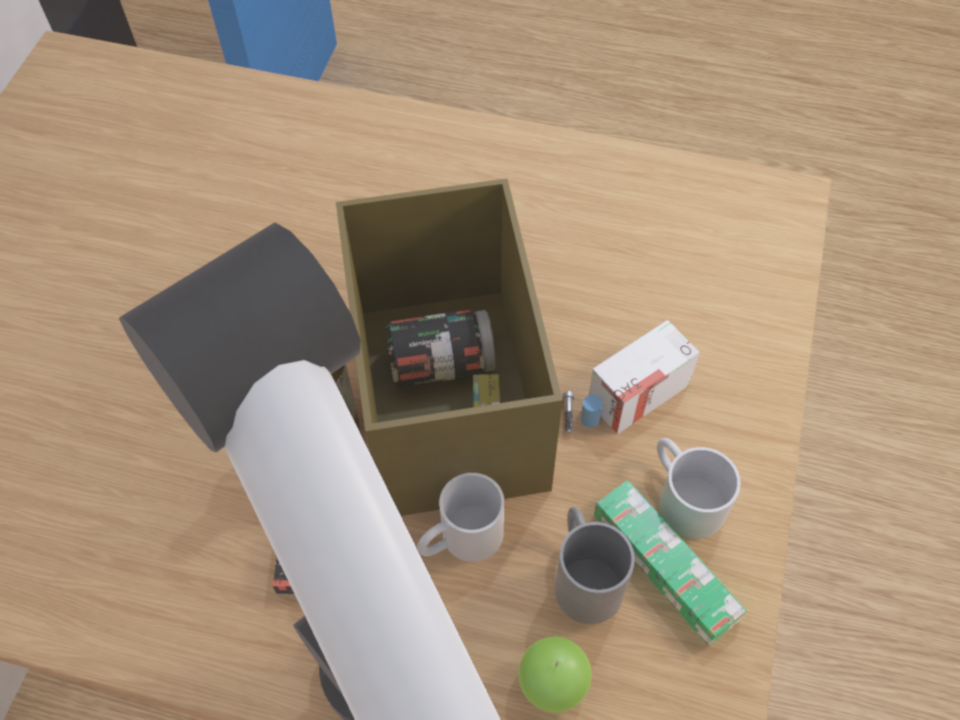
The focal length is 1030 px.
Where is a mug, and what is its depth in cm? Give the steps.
Location: (468, 512)
Endpoints: (458, 557), (469, 473)
Span in pixels = √((469 − 458)² + (557 − 473)²) = 85 px
Real span ≈ 9.7 cm
Depth = focal length × real span ÷ span in pixels = 1030 × 9.7 ÷ 85 = 117.5 cm
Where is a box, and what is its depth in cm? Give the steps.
Location: (671, 564)
Endpoints: (609, 493), (728, 629)
Span in pixels = √((728 − 609)² + (629 − 493)²) = 181 px
Real span ≈ 19.5 cm
Depth = focal length × real span ÷ span in pixels = 1030 × 19.5 ÷ 181 = 111.0 cm
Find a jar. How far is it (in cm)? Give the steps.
Location: (440, 347)
Endpoints: (390, 355), (493, 339)
Span in pixels = √((493 − 390)² + (355 − 339)²) = 104 px
Real span ≈ 12.5 cm
Depth = focal length × real span ÷ span in pixels = 1030 × 12.5 ÷ 104 = 123.8 cm
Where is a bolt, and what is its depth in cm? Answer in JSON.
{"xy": [568, 411], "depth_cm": 126.6}
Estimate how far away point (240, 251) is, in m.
0.58
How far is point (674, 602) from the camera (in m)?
1.14
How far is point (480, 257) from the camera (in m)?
1.30
